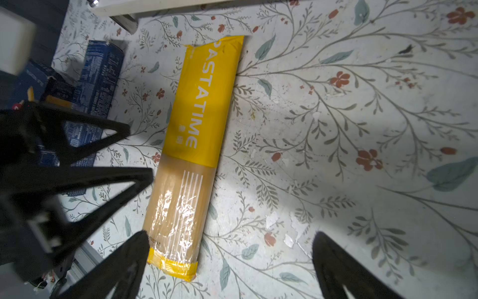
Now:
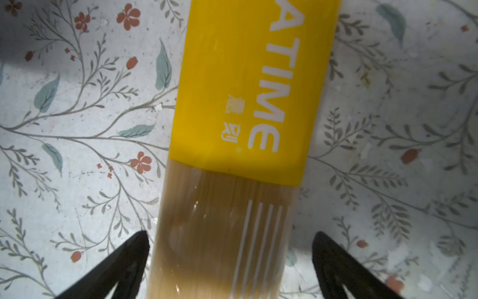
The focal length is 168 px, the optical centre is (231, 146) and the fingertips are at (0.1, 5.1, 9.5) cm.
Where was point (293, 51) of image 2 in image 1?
[203, 106]
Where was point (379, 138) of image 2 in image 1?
[259, 146]
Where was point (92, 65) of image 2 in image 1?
[145, 114]
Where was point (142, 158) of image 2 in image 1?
[157, 155]
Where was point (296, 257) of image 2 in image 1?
[217, 214]
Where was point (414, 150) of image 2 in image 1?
[278, 153]
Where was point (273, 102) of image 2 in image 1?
[195, 127]
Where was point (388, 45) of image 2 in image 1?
[263, 98]
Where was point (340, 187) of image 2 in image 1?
[240, 173]
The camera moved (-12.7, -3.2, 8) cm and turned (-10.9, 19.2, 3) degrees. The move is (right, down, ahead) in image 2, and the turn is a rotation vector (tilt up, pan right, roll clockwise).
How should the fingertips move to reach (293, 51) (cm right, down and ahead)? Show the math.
Same point in image 1: (203, 106)
Lens distortion: small
Without the rotation = (203, 106) rotated by (10.9, -19.2, -3) degrees = (131, 65)
Disparity in x = 131 - 293 = -162 px
Pixels from centre = 131 - 231 = -100 px
Depth = (focal length * move right - pixels from centre * move ahead) / disparity = (168 * (-12.7) - (-100) * 8) / (-162) = (-2133.6 - (-800)) / (-162) = -1333.6 / (-162) = 8.2 cm
Right of the camera ≈ 3.1 cm
Down from the camera ≈ -4.3 cm
Offset = (right, down, depth) - fingertips = (3.1, -4.3, 8.2) - (0.1, 5.1, 9.5) = (3.0, -9.4, -1.3) cm
Between the fingers? no
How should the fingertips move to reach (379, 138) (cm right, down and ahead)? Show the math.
Same point in image 1: (259, 146)
Lens distortion: small
Without the rotation = (259, 146) rotated by (10.9, -19.2, -3) degrees = (201, 113)
Disparity in x = 201 - 379 = -178 px
Pixels from centre = 201 - 231 = -30 px
Depth = (focal length * move right - pixels from centre * move ahead) / disparity = (168 * (-12.7) - (-30) * 8) / (-178) = (-2133.6 - (-240)) / (-178) = -1893.6 / (-178) = 10.6 cm
Right of the camera = (x - centre x) * depth / focal length = (379 - 231) * 10.6 / 168 = 9.3 cm
Down from the camera = (y - centre y) * depth / focal length = (138 - 146) * 10.6 / 168 = -0.5 cm
Offset = (right, down, depth) - fingertips = (9.3, -0.5, 10.6) - (0.1, 5.1, 9.5) = (9.2, -5.6, 1.1) cm
Between the fingers? no
